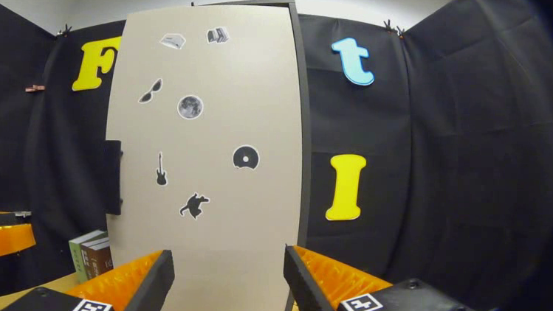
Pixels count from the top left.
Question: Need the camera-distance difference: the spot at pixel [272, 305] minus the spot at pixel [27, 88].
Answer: -16 cm

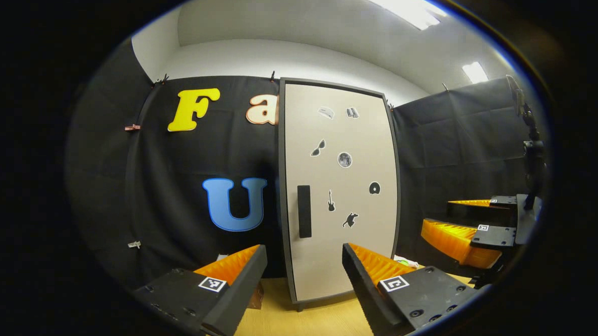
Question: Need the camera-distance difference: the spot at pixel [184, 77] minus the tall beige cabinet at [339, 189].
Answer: 28 cm

